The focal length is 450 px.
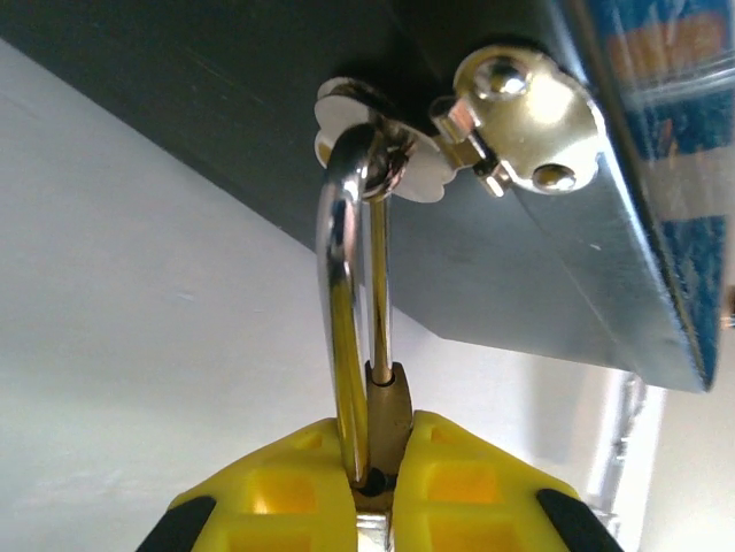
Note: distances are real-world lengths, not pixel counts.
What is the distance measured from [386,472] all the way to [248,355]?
0.216 feet

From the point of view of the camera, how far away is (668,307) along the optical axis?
0.08 metres

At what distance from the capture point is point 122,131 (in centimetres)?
9.8

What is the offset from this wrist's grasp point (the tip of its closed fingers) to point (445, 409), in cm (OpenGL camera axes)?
(3.3, -2.5, -10.8)

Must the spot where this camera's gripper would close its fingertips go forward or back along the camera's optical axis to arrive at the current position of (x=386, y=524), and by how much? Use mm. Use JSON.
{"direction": "back", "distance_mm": 22}

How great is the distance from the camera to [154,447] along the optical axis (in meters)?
0.11

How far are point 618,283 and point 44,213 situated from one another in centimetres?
11.1

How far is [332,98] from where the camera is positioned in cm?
5.2

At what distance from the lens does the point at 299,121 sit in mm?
66

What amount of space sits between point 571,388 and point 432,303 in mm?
220

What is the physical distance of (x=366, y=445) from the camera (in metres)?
0.07

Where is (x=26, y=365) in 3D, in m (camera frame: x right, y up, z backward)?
(-0.069, -0.018, -0.090)

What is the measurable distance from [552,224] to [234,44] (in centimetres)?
5.1

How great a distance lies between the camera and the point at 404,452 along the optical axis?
0.08 m

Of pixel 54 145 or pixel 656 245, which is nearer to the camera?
pixel 656 245

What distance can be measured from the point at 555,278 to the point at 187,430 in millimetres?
96

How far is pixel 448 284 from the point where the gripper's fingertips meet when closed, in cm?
4.6

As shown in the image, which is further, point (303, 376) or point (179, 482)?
point (303, 376)

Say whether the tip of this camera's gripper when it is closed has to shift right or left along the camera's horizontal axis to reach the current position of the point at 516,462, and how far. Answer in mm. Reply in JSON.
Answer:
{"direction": "right", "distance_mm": 22}

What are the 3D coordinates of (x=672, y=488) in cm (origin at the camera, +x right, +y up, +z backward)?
(39.8, -27.8, -58.4)

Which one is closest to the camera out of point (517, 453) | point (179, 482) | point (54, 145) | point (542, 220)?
point (542, 220)

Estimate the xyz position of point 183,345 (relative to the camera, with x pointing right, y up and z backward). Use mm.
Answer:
(-46, -18, -113)

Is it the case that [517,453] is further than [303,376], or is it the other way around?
[517,453]

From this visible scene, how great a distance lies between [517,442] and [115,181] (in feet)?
0.80

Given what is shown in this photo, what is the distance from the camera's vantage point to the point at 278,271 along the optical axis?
13.1 centimetres

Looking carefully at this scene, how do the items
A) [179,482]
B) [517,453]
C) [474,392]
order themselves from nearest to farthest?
[179,482], [474,392], [517,453]

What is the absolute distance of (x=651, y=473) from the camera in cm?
56.7
